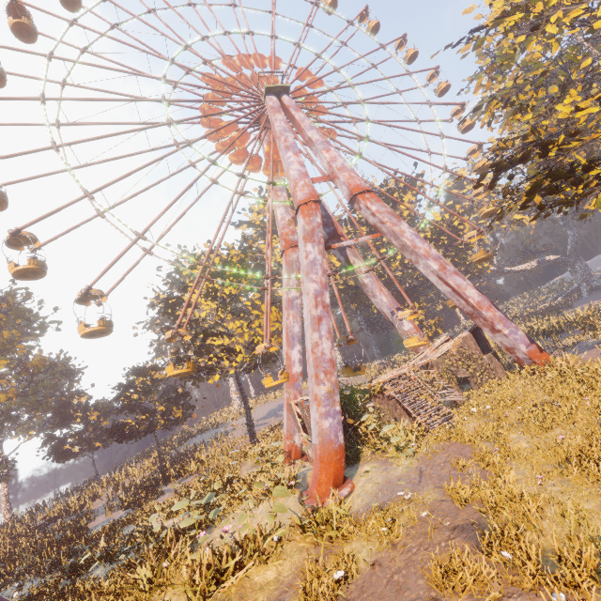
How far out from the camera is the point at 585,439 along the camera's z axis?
1017 centimetres

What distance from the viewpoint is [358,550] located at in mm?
8195

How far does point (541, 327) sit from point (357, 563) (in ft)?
109

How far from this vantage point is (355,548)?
8.30m

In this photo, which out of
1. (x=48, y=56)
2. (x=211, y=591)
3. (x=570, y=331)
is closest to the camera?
(x=211, y=591)

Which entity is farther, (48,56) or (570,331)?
(570,331)

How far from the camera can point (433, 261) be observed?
19.7 meters

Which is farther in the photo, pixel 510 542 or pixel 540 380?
pixel 540 380

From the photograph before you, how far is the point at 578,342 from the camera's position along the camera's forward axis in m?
21.3

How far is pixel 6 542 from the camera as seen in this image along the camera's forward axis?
26875 mm

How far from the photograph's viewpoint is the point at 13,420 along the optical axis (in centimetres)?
3475

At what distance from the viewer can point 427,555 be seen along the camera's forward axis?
23.5 ft

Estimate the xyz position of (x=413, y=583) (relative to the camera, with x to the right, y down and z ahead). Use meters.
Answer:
(2.47, 6.18, 6.56)

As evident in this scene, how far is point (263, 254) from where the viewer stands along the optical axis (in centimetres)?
5869

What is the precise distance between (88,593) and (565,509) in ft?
56.6

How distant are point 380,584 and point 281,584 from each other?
11.7 feet

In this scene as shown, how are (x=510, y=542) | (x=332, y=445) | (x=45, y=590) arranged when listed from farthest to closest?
(x=45, y=590)
(x=332, y=445)
(x=510, y=542)

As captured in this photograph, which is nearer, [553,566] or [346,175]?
[553,566]

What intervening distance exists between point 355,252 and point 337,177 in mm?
5986

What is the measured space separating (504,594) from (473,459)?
6.44 m

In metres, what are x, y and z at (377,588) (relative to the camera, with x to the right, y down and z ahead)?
(1.75, 6.59, 6.88)

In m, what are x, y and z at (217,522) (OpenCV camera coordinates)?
(-4.04, 10.80, 14.62)

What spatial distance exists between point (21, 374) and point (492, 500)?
43.9m
